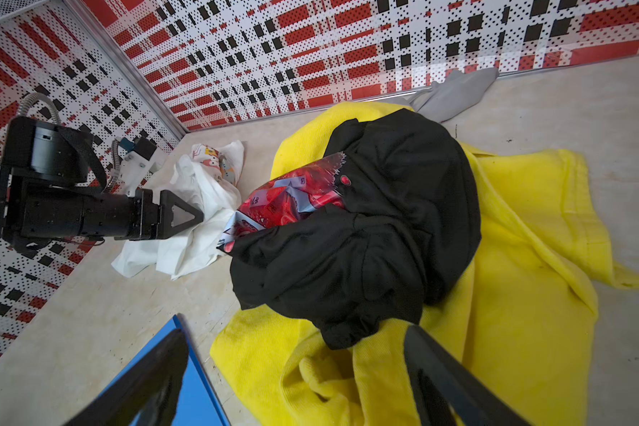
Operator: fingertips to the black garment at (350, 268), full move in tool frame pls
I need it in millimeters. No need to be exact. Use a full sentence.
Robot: The TCP reaches the black garment at (350, 268) after a tool-frame translation of 44 millimetres right, 41 millimetres down and 89 millimetres forward.
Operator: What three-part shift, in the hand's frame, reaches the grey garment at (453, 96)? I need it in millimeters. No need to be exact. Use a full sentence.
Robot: For the jaws to reach the grey garment at (453, 96), they need to travel 250 millimetres right, 61 millimetres up and 348 millimetres forward.
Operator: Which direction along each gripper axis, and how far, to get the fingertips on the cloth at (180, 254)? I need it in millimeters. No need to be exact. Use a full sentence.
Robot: In the gripper's frame, the offset from the fingertips to the cloth at (180, 254) is 187 millimetres left, 156 millimetres down and 258 millimetres forward.
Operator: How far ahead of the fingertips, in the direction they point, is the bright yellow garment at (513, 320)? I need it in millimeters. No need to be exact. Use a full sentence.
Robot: Moving straight along its axis, the tool tip reaches the level of the bright yellow garment at (513, 320) after 50 millimetres.
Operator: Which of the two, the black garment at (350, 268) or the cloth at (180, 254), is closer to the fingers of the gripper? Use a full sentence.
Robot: Looking at the black garment at (350, 268) and the cloth at (180, 254), the one closer to the robot's fingers is the black garment.
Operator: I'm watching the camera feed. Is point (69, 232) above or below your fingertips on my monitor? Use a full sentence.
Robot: In the picture, point (69, 232) is above the fingertips.
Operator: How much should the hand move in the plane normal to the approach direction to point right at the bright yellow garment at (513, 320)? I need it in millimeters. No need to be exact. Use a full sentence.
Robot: The sideways and vertical offset from the gripper's axis to the bright yellow garment at (513, 320) is 147 millimetres right and 51 millimetres down.
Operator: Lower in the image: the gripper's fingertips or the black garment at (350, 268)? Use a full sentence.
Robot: In the image, the gripper's fingertips appear lower than the black garment at (350, 268).
